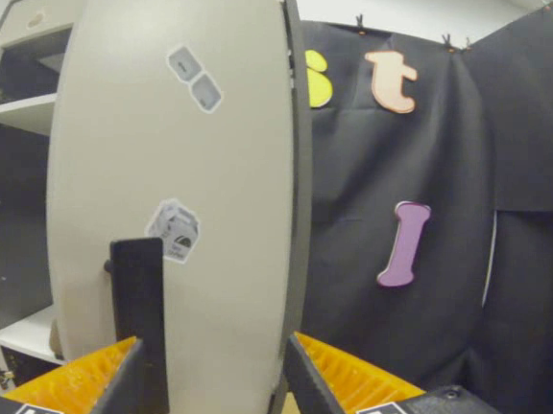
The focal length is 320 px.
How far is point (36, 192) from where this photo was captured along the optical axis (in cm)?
49.0

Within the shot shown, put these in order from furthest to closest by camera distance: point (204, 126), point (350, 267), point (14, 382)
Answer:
1. point (350, 267)
2. point (14, 382)
3. point (204, 126)

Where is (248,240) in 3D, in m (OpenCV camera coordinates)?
(-0.028, 0.038, 0.310)

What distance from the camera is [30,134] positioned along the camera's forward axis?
1.493ft

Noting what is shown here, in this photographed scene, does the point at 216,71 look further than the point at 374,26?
No

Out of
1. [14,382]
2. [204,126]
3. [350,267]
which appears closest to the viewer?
[204,126]

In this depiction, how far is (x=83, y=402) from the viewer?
0.069m

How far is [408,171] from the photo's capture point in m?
0.915

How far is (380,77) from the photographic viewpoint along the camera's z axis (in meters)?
0.943

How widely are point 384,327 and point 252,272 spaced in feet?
2.547

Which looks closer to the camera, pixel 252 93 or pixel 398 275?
pixel 252 93

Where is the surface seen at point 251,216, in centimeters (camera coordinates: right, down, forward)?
(-2.6, 1.1, 31.2)

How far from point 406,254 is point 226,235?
771 millimetres

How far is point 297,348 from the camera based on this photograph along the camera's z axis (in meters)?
0.132

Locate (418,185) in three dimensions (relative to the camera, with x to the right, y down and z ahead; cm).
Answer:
(45.9, -8.1, 90.9)

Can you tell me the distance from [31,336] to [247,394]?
0.392 m

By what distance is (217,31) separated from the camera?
285 millimetres

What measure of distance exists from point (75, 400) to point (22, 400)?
0.021 m

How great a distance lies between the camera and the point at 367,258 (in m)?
0.895

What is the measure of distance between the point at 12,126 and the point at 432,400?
0.674 metres

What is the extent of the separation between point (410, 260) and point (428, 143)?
1.405 ft

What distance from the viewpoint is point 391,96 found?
938 millimetres
